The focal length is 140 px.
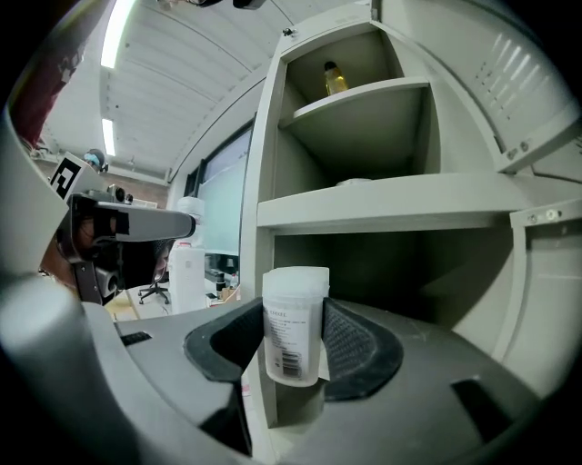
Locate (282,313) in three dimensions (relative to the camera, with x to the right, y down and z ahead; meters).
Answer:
(-0.006, 0.054, 0.081)

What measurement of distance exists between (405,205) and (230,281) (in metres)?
1.604

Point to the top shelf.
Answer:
[366,89]

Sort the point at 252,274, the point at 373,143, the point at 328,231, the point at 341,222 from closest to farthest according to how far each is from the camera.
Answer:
the point at 341,222, the point at 328,231, the point at 252,274, the point at 373,143

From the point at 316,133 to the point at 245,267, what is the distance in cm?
31.5

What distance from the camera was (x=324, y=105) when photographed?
0.192 meters

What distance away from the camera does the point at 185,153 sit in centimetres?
229.4

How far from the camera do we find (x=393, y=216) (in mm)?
86

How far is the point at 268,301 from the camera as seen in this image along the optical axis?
0.087 m

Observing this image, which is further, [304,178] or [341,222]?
[304,178]

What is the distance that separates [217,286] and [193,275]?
9.87 inches

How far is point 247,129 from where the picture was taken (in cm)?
169.7

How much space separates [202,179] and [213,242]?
153.1 cm

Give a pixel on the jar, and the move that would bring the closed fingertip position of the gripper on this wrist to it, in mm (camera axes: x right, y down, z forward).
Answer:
(293, 327), offset (8, 11, -27)

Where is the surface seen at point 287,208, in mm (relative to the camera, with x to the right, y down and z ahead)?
(-5, -23, 138)

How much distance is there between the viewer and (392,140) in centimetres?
26.2

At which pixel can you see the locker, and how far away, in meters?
[264, 213], 0.156 meters

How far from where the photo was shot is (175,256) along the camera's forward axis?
964 mm

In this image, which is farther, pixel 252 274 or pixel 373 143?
pixel 373 143

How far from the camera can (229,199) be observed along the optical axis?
5.619 feet
